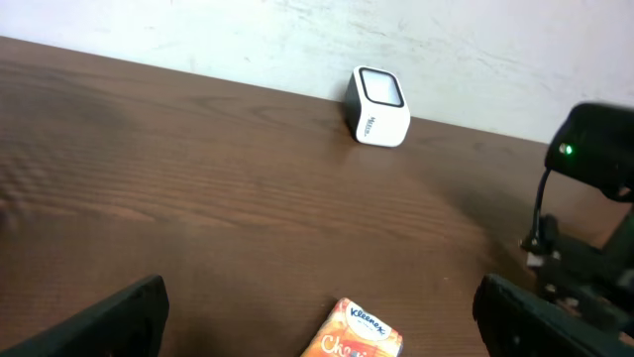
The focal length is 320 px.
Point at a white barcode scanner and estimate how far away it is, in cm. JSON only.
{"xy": [377, 110], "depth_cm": 48.4}
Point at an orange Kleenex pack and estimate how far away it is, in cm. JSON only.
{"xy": [355, 335], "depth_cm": 22.8}
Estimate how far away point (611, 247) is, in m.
0.245
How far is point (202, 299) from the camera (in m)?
0.244
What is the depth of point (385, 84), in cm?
52.9
